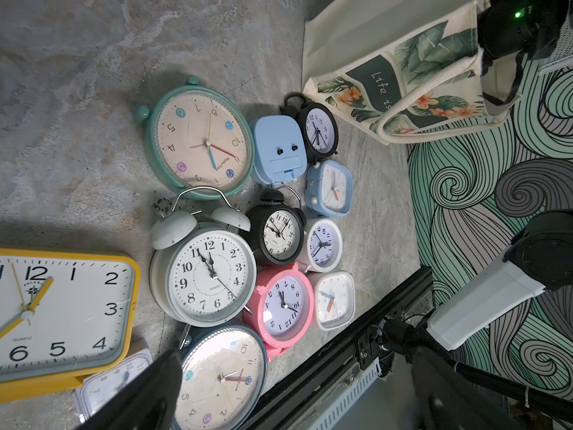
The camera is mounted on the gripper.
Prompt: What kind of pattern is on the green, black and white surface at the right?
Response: Swirls and wavy lines

Prompt: Need depth of point [432, 338] from the camera.
Response: It's about 42.1 centimetres away.

Prompt: Let me know the depth of point [466, 199].
Response: I'd estimate 64.7 centimetres.

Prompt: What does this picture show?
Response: A group of clocks in various colours sits on a grey surface, with a printed bag, a swirl-patterned surface and some robot equipment nearby.

Prompt: From where this photo was taken, how far away is the canvas bag near [385, 86]?
Response: Close to 37.8 centimetres.

